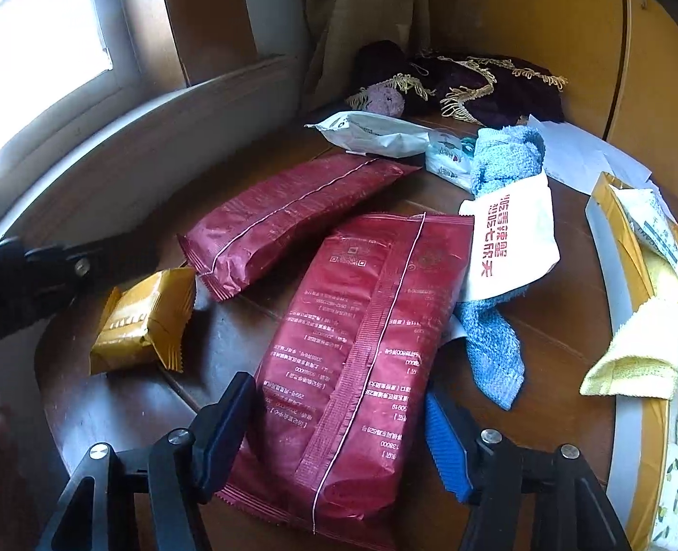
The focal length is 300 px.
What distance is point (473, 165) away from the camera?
0.609 feet

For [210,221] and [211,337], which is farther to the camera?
[210,221]

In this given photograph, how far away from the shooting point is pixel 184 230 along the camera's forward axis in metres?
0.216

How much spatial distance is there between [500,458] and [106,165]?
0.301 m

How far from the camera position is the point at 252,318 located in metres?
0.154

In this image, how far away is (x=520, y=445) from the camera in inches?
3.83

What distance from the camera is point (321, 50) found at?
0.314 metres

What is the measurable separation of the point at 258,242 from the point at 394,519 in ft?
0.491

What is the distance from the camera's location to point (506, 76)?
0.329 metres

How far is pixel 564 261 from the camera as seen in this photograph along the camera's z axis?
165 millimetres

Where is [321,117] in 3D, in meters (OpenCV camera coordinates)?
(-0.022, -0.212, 0.353)

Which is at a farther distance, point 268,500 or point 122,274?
point 122,274

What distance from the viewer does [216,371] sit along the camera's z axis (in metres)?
0.135

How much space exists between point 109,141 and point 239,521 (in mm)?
271

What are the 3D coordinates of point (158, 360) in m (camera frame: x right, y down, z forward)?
(-0.099, 0.045, 0.135)

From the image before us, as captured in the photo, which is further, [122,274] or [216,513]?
[122,274]

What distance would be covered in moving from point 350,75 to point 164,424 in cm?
44.0

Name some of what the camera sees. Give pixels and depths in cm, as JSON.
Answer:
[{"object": "counter", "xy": [560, 307], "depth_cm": 14.2}, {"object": "big red pack", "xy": [353, 355], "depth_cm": 11.2}]
